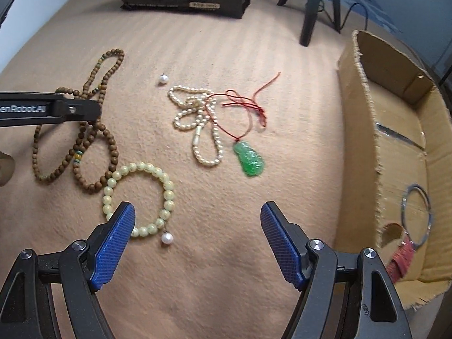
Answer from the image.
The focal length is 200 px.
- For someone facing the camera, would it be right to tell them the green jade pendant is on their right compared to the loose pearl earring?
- No.
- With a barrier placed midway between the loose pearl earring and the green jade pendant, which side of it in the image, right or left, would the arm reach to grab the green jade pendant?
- Right.
